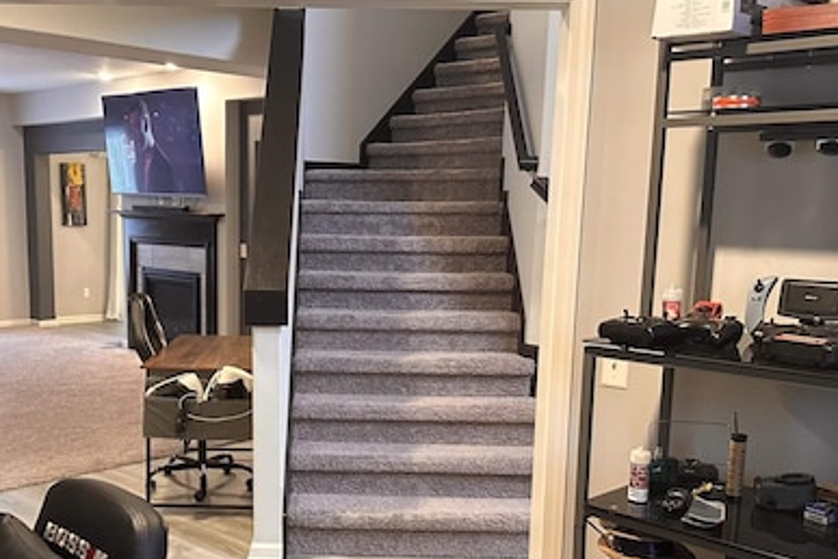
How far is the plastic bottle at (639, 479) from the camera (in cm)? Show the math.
Edge pixels: (642, 446), (637, 504)
Real span ≈ 12.3 cm
Span in pixels = sqrt((642 - 637)^2 + (504 - 446)^2) = 58 px
Focal length ≈ 960 px
Depth = focal length * real span / span in pixels = 960 * 12.3 / 58 = 203.6 cm
